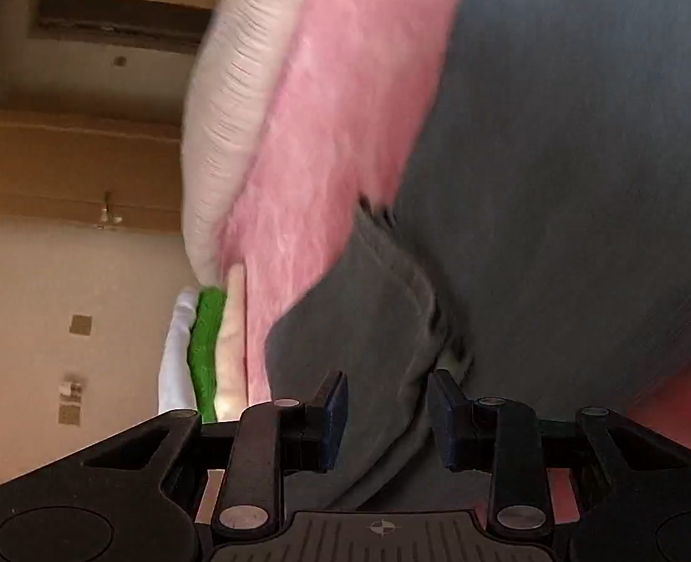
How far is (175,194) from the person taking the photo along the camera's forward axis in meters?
2.182

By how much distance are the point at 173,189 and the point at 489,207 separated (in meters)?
2.233

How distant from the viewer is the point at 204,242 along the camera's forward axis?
1.097m

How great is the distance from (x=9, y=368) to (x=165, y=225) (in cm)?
96.8

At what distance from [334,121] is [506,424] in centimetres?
43.8

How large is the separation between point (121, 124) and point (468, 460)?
2701mm

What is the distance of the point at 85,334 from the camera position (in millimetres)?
1709

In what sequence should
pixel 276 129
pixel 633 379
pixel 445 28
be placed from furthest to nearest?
pixel 276 129, pixel 445 28, pixel 633 379

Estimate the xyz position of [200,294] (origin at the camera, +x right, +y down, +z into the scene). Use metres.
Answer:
(-0.271, 0.027, 0.844)

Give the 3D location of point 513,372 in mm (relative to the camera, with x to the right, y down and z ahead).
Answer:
(72, 40, 190)

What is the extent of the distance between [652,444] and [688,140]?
10.1cm

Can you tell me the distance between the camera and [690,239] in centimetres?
11.3

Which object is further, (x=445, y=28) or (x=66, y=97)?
(x=66, y=97)

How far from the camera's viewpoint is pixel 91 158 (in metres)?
2.097

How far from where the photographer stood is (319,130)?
1.681 ft

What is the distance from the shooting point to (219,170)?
94.3 centimetres

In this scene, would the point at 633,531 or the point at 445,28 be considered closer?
the point at 633,531

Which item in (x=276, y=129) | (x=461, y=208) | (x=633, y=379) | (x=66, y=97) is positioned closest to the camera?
(x=633, y=379)

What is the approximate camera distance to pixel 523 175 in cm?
18.7

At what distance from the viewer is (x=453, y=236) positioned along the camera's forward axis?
0.770 ft

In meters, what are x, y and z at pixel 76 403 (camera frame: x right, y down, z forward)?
(-1.033, 0.472, 1.541)

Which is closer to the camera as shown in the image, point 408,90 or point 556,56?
point 556,56

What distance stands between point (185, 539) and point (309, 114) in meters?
0.562
